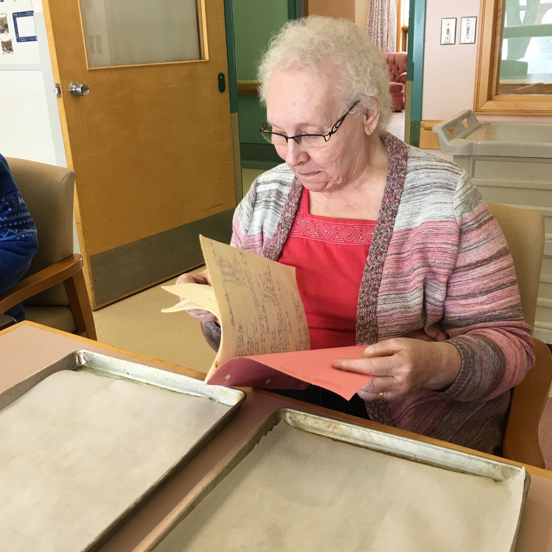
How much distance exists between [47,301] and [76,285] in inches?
5.8

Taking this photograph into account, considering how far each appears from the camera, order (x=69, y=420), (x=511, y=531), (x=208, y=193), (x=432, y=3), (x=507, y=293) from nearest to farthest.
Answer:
1. (x=511, y=531)
2. (x=69, y=420)
3. (x=507, y=293)
4. (x=432, y=3)
5. (x=208, y=193)

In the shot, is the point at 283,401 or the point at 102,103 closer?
the point at 283,401

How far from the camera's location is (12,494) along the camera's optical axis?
0.69 m

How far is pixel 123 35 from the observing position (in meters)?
3.01

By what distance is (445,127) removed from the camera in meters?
2.22

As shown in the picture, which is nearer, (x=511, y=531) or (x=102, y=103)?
(x=511, y=531)

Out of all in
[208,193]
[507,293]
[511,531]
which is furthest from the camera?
[208,193]

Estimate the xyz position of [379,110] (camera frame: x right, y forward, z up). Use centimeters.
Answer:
(21, 121, 33)

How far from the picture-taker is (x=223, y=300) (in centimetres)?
83

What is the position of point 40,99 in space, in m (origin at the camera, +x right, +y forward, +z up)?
(-1.13, 2.88, 0.85)

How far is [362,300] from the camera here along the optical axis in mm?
1163

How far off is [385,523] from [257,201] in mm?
860

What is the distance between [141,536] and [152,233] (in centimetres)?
276

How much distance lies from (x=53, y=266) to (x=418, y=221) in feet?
3.75

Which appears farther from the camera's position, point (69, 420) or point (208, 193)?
point (208, 193)

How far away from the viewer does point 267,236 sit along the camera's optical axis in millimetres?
1327

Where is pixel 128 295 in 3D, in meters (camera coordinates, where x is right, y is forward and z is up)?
(-0.80, 3.26, -0.10)

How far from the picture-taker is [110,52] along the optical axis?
295 centimetres

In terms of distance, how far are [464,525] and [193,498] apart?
11.4 inches

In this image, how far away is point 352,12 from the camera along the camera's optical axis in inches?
296

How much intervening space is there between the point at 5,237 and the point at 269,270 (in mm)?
1046

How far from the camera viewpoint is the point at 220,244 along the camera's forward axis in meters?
0.92
